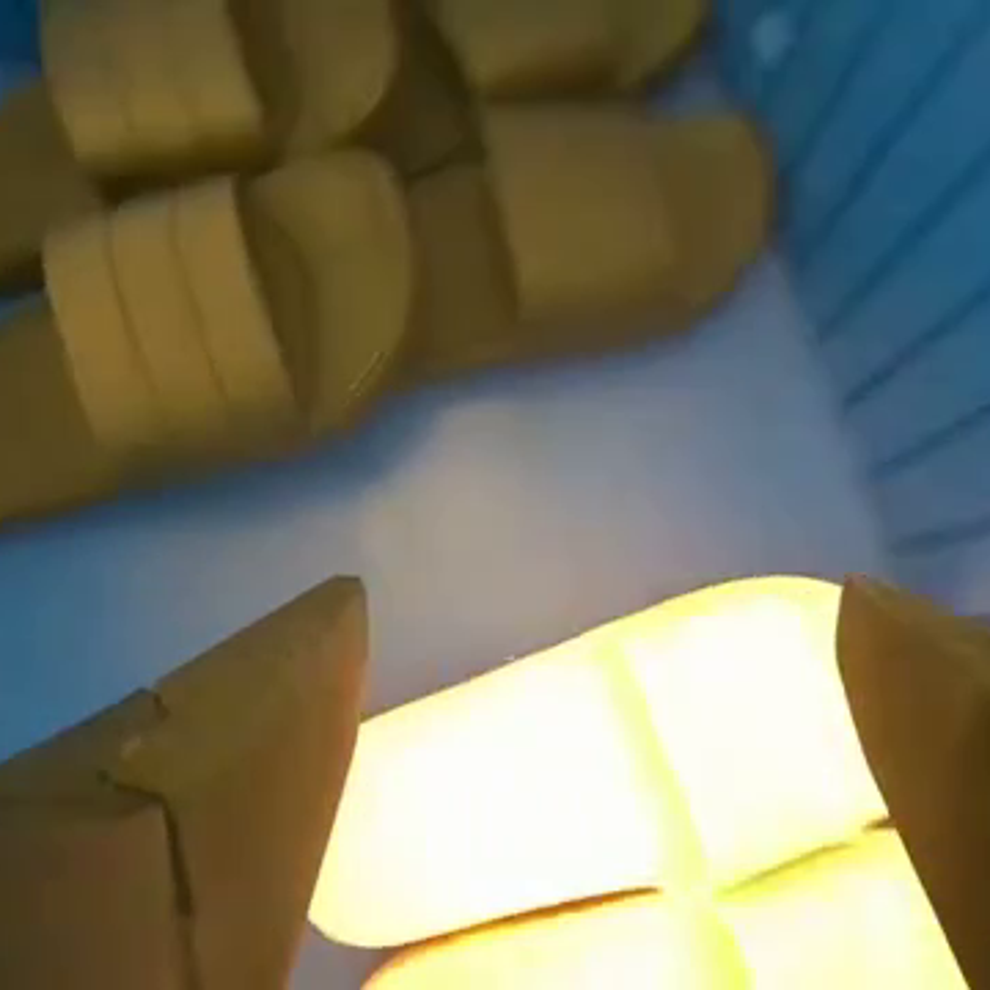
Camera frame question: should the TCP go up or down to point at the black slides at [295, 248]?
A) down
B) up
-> B
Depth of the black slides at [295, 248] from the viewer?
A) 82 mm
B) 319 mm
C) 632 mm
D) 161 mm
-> B
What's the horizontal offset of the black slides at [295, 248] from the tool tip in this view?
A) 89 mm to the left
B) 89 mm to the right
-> A
